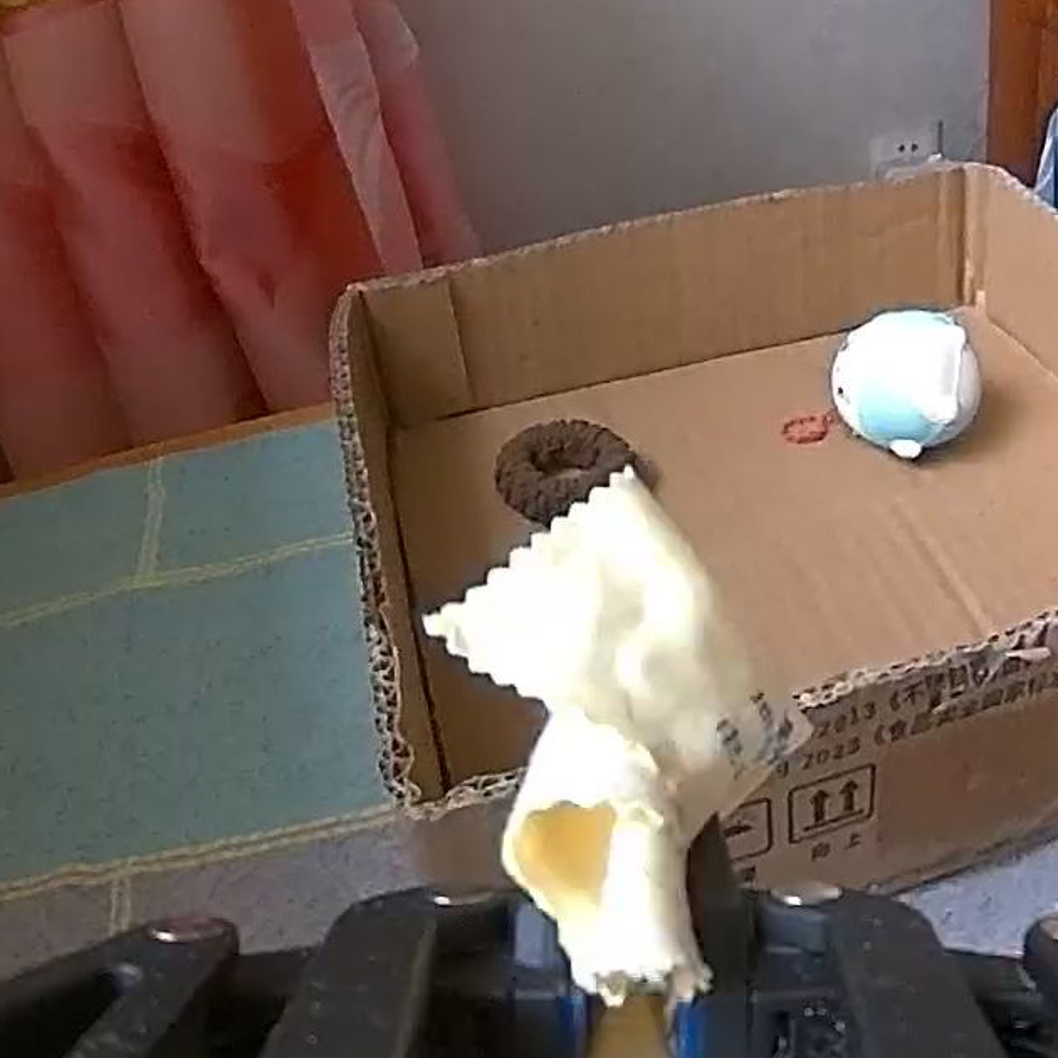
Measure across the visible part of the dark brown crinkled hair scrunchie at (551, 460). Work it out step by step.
Physical size ≈ 4.4 cm
Opposite edges: (497, 492), (621, 439)
Size in pixels = √((621 − 497)² + (492 − 439)²) = 135 px
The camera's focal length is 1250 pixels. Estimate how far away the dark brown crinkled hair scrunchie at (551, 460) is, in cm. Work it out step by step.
Distance from the camera = focal length × physical size / size in pixels = 1250 × 4.4 / 135 = 40.7 cm
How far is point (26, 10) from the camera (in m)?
0.569
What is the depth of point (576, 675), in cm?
13.7
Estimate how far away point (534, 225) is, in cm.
117.8
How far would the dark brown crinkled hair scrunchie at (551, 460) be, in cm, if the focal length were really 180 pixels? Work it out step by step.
Distance from the camera = focal length × physical size / size in pixels = 180 × 4.4 / 135 = 5.9 cm
